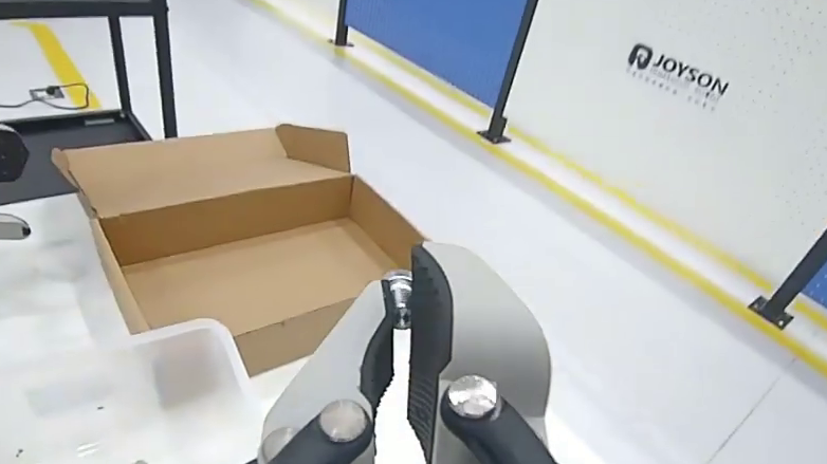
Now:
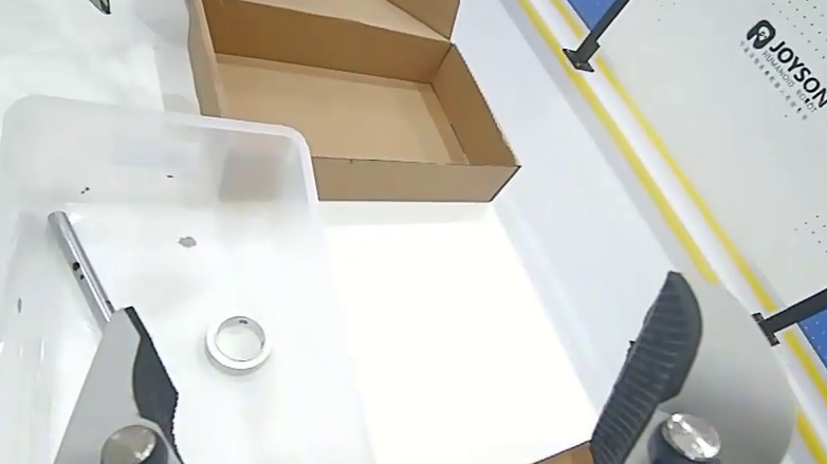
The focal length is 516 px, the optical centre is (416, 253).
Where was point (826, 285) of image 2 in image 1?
[809, 247]
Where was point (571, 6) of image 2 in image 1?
[469, 95]
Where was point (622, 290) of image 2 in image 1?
[626, 330]
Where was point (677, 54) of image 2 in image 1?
[580, 99]
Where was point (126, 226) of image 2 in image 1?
out of view
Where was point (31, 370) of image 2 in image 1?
out of view
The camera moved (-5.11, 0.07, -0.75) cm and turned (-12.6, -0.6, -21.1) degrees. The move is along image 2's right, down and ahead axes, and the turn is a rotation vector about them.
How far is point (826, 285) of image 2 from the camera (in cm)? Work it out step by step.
Same point in image 1: (809, 247)
Lens distortion: too large to triangulate
Depth by eye ≈ 158.4 cm
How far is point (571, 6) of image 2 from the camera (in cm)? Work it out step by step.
Same point in image 1: (469, 95)
Lens distortion: too large to triangulate
Depth by eye ≈ 225.2 cm
